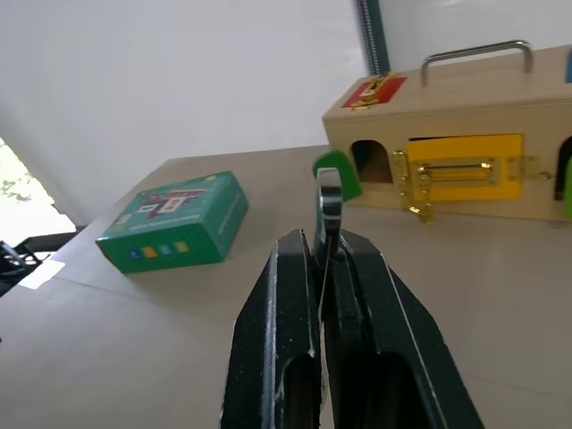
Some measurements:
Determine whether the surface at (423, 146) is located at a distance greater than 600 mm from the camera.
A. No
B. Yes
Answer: A. No
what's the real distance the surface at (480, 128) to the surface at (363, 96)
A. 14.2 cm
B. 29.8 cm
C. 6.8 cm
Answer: A. 14.2 cm
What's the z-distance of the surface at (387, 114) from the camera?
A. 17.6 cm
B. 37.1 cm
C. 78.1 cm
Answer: B. 37.1 cm
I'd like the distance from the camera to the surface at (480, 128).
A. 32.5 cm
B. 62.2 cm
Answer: A. 32.5 cm
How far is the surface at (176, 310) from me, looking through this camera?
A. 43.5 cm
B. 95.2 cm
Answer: A. 43.5 cm
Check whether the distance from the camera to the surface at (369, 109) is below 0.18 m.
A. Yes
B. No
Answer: B. No
